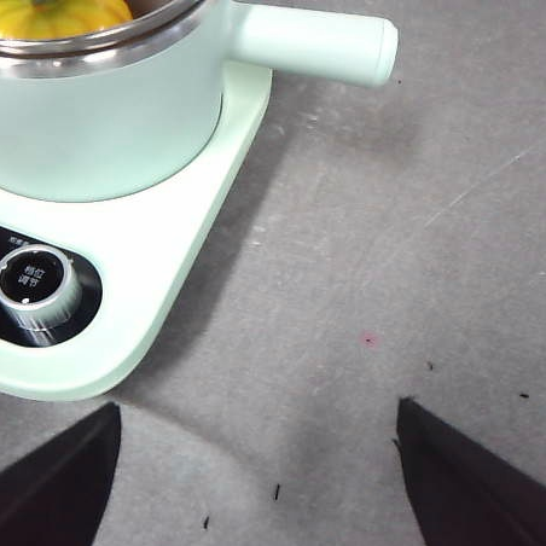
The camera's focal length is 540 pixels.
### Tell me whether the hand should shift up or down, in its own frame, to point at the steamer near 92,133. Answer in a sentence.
To aim directly at the steamer near 92,133, the end effector must shift, in its own frame, up.

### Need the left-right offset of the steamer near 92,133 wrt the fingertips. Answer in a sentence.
Taken left-right from the claw, the steamer near 92,133 is located 0.073m left.

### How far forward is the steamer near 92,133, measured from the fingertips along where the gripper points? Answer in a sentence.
Depth-wise, along the approach, the steamer near 92,133 lies in front of the fingers by 0.142m.

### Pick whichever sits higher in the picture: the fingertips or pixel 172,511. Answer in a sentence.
The fingertips are higher in the picture.

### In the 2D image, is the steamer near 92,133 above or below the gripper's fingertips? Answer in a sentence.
The steamer near 92,133 appears above the gripper's fingertips in the 2D image.

